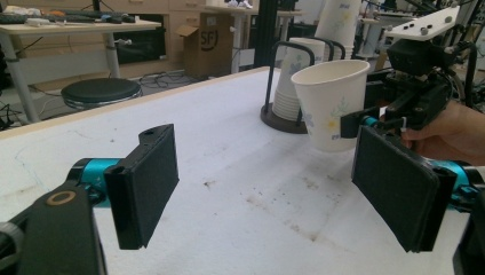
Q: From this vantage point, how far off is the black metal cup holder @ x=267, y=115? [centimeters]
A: Maybe 42 centimeters.
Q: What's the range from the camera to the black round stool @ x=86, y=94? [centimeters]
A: Around 102 centimeters.
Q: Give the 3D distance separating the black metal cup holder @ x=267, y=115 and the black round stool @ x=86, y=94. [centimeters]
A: Estimated: 92 centimeters.
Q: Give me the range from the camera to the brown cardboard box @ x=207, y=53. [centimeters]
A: Somewhere near 270 centimeters.
